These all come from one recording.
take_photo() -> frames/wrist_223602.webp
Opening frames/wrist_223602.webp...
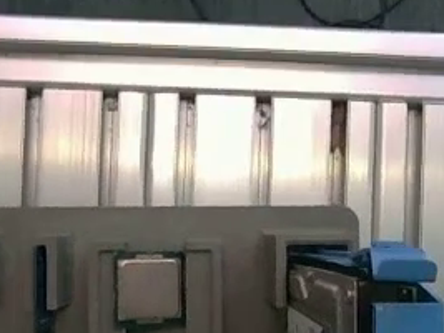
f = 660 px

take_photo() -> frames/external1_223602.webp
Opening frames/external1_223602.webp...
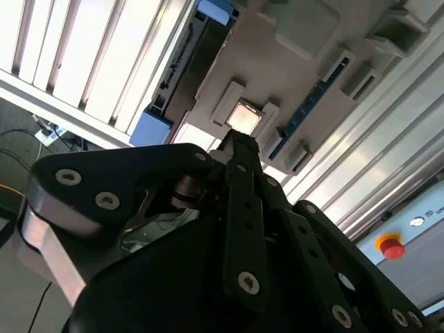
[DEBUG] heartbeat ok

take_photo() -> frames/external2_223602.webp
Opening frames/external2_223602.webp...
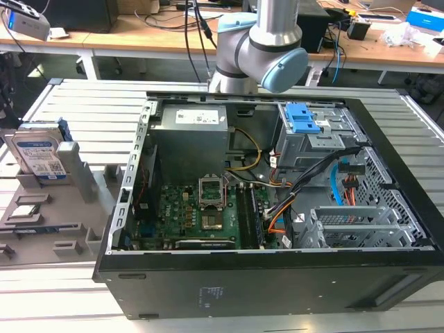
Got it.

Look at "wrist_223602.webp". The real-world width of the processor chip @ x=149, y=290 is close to 0.031 metres.
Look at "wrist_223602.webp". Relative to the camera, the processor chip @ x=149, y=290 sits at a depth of 0.324 metres.
